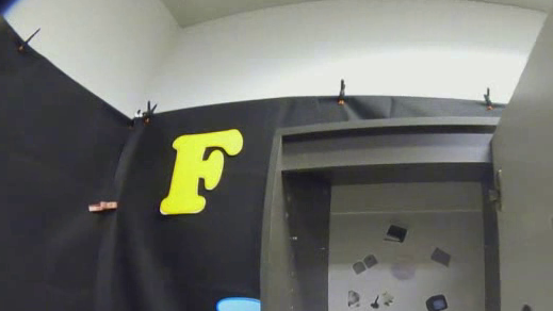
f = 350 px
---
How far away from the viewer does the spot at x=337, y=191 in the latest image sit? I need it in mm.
The z-distance from the camera to the spot at x=337, y=191 in the latest image is 851 millimetres.
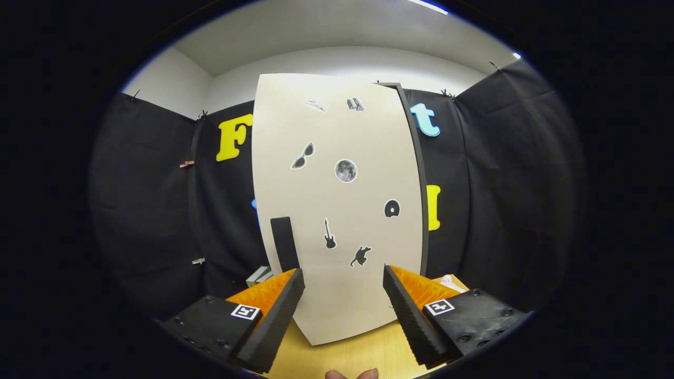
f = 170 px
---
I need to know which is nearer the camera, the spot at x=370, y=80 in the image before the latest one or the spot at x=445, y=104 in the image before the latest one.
For the spot at x=370, y=80 in the image before the latest one versus the spot at x=445, y=104 in the image before the latest one, closer to the camera is the spot at x=445, y=104 in the image before the latest one.
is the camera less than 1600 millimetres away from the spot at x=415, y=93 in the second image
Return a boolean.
True
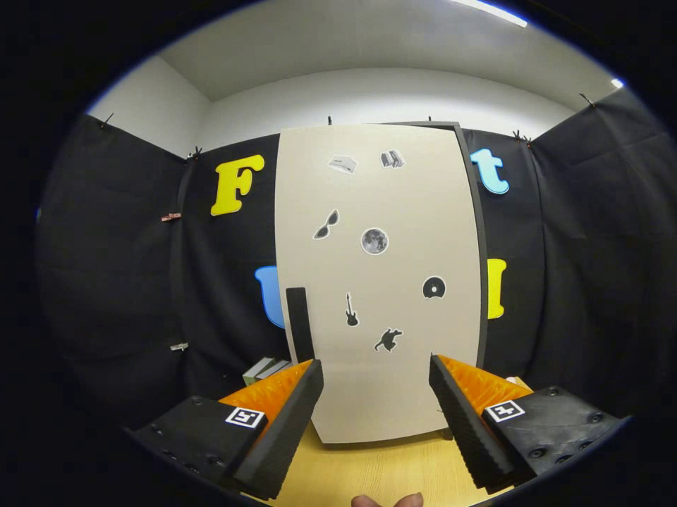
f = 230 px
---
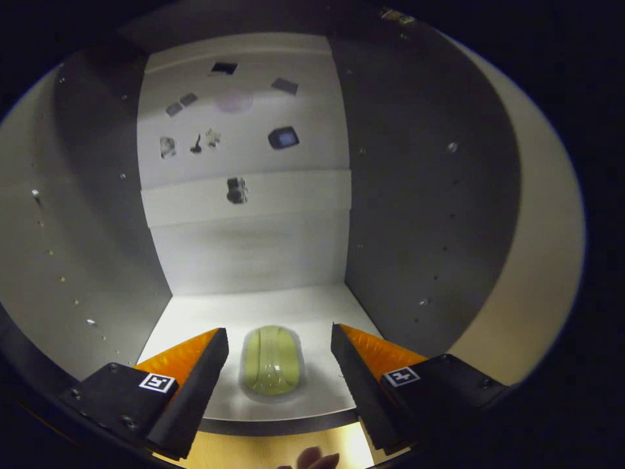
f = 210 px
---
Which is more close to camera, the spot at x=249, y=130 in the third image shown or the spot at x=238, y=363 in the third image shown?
Looking at the spot at x=249, y=130 in the third image shown and the spot at x=238, y=363 in the third image shown, the camera sits closer to the spot at x=238, y=363 in the third image shown.
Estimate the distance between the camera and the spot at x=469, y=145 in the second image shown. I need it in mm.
The distance between the camera and the spot at x=469, y=145 in the second image shown comes out to 872 millimetres.
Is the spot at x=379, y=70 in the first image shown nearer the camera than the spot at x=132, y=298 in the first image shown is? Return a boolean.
False
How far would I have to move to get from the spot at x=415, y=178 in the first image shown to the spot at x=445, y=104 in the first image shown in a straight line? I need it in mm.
The spot at x=445, y=104 in the first image shown lies at a distance from the spot at x=415, y=178 in the first image shown of about 495 millimetres.
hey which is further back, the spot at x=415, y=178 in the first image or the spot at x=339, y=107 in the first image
For the spot at x=415, y=178 in the first image versus the spot at x=339, y=107 in the first image, the deeper object is the spot at x=339, y=107 in the first image.
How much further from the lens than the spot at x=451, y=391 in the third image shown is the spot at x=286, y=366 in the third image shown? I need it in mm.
The front-to-back separation from the spot at x=451, y=391 in the third image shown back to the spot at x=286, y=366 in the third image shown is 532 millimetres.
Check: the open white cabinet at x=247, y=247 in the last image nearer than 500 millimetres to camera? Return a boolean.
True
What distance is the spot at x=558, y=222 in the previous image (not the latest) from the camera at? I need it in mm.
As far as I can tell, the spot at x=558, y=222 in the previous image (not the latest) is 703 millimetres from the camera.
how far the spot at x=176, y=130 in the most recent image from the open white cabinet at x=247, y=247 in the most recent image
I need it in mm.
The open white cabinet at x=247, y=247 in the most recent image lies at a distance from the spot at x=176, y=130 in the most recent image of about 260 millimetres.
